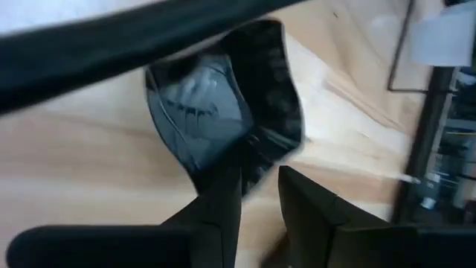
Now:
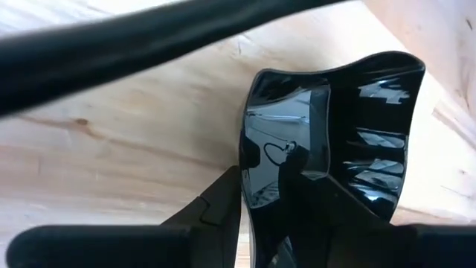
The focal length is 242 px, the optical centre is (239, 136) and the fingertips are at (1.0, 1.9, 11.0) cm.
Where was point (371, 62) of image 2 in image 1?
[247, 30]
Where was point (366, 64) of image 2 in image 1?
[245, 33]
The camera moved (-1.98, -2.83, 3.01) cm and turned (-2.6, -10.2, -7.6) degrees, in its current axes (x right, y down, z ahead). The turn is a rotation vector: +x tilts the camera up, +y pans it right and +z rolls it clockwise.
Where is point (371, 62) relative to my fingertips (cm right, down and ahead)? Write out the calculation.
Match in image 1: (247, 30)
Lens distortion: small
Corrected for the turn = (247, 30) rotated by (2.6, 10.2, 7.6) degrees = (307, 19)
Shift in x = 307 - 371 = -64 px
Pixels from centre = 307 - 239 = 68 px
Depth = (focal length * move right - pixels from centre * move ahead) / shift = (242 * (-1.98) - 68 * 3.01) / (-64) = (-479.16 - 204.68) / (-64) = -683.84 / (-64) = 10.7 cm
Right of the camera = (x - centre x) * depth / focal length = (371 - 239) * 10.7 / 242 = 5.8 cm
Down from the camera = (y - centre y) * depth / focal length = (62 - 136) * 10.7 / 242 = -3.3 cm
From the fingertips = (right, down, depth) - fingertips = (5.8, -3.3, 10.7) - (1.0, 1.9, 11.0) = (4.8, -5.2, -0.3) cm
Would closing now pinch that exact spot? no
